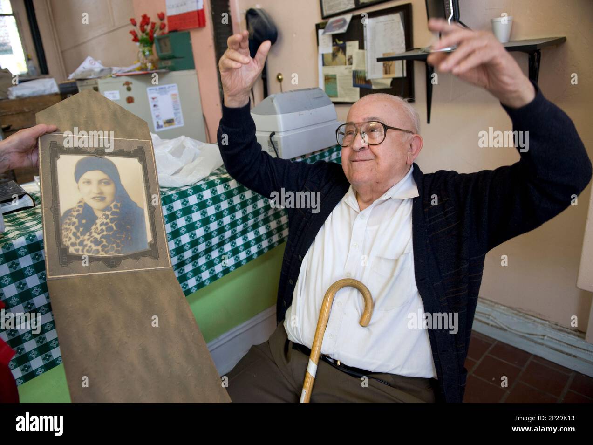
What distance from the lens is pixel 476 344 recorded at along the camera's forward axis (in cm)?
213

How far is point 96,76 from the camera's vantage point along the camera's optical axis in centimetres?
333

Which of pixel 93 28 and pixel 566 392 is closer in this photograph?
pixel 566 392

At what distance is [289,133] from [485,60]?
1.01 m

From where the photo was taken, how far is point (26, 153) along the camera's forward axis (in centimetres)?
114

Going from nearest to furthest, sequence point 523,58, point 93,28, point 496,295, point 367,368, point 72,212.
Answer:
point 72,212
point 367,368
point 523,58
point 496,295
point 93,28

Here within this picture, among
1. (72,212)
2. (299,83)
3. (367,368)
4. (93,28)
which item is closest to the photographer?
(72,212)

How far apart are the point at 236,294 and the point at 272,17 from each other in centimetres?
199

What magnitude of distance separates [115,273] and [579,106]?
1.81 meters

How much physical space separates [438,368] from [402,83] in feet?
5.04

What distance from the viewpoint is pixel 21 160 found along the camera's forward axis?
45.4 inches

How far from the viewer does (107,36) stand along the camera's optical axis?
184 inches

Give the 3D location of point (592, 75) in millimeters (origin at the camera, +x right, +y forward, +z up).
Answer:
(1142, 1555, 568)

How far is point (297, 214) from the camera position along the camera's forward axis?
58.9 inches

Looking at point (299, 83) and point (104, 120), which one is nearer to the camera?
point (104, 120)

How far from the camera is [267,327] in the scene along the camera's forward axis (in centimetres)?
204

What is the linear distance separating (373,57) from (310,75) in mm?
543

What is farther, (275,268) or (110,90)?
(110,90)

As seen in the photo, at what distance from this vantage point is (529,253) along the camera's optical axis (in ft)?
6.32

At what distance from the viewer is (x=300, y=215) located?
4.87 ft

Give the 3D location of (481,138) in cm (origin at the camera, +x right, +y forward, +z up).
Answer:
(88, 192, 40)

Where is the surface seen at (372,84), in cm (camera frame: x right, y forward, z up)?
(43, 230, 79)

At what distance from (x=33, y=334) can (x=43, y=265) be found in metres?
0.21
